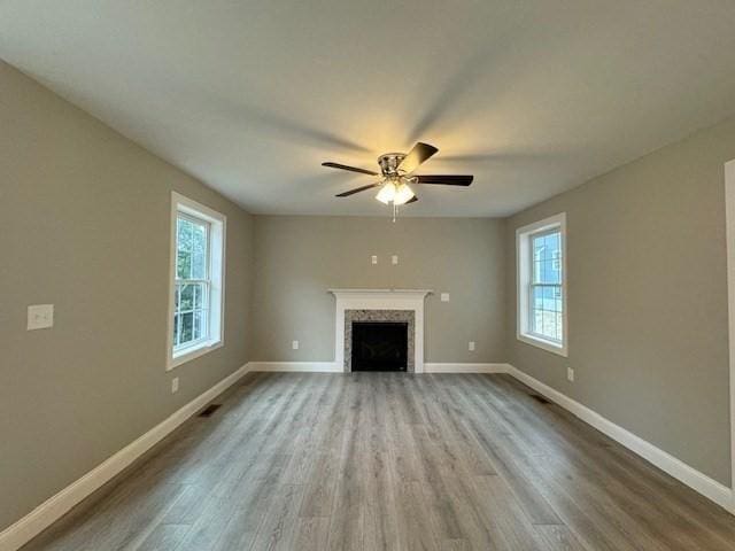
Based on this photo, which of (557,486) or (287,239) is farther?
(287,239)

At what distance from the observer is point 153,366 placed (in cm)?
285

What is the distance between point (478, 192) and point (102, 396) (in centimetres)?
377

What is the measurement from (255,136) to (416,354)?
12.6 ft

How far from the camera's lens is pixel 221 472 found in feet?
7.83

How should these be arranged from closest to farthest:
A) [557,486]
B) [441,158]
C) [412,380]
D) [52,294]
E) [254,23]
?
[254,23], [52,294], [557,486], [441,158], [412,380]

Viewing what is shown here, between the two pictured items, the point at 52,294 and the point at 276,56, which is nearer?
the point at 276,56

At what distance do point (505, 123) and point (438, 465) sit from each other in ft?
7.86

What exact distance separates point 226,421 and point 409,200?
2.66 m

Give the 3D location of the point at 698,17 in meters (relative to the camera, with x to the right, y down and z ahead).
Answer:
(1.26, -0.98, 1.30)

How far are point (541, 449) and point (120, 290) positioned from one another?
3.44 meters

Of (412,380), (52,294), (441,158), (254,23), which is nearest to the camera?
(254,23)

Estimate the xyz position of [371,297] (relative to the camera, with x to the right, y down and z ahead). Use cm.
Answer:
(6, 34, 520)

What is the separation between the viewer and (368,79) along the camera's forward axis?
1727 millimetres

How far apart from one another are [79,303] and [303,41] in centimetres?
199

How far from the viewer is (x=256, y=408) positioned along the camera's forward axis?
143 inches

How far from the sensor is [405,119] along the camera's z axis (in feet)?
6.96

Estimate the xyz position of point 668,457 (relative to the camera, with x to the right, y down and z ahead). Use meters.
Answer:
(2.15, 1.30, 2.44)

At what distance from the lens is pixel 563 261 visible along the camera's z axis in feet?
12.6

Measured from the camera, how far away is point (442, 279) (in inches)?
207

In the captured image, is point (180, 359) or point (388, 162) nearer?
point (388, 162)

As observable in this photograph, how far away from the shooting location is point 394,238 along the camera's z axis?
17.3ft

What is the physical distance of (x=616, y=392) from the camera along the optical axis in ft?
9.84
